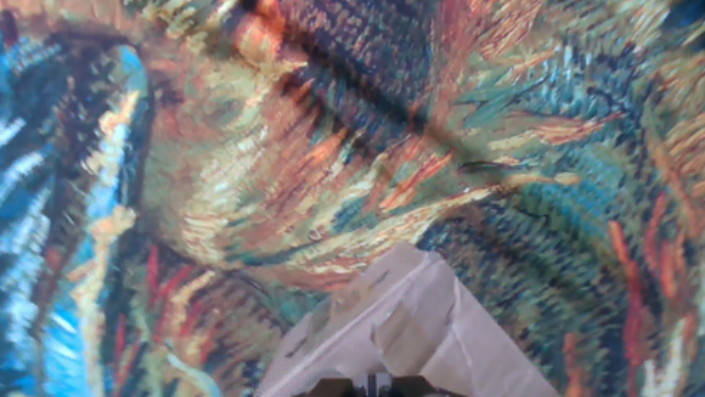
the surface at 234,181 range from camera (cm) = 42.2
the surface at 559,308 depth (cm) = 42.8
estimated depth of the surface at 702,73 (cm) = 42.8
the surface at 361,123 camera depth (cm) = 40.9
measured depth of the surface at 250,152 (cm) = 42.2
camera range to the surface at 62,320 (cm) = 41.9
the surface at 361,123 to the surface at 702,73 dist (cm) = 23.4
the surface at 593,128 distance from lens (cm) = 42.7
